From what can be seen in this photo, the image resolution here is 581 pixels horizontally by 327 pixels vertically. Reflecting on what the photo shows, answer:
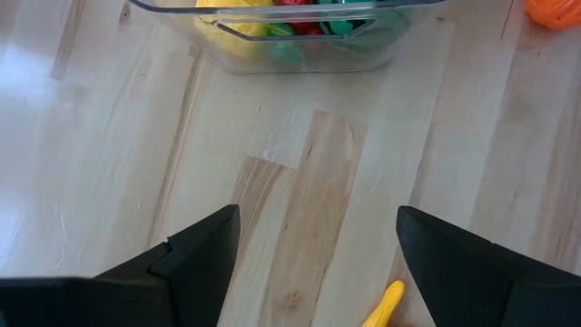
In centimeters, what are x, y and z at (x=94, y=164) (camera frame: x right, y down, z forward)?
(-16.2, -0.1, 23.8)

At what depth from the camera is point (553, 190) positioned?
0.214 meters

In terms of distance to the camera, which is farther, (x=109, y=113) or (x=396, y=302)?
(x=109, y=113)

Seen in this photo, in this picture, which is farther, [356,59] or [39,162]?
[39,162]

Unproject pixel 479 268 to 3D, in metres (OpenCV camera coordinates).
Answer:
(0.043, 0.023, 0.066)

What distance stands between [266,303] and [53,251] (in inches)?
7.09

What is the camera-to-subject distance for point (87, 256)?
0.236m

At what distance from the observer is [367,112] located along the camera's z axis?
0.225 metres

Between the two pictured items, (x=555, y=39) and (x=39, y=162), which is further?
(x=39, y=162)

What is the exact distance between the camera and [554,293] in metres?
0.050

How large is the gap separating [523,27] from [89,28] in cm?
34.4

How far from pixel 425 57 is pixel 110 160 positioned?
262mm

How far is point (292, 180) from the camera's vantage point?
227 millimetres

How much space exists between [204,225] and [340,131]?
159 mm

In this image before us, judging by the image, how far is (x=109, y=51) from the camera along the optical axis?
240 mm

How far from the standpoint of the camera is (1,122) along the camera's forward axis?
0.799ft

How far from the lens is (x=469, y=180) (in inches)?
8.60
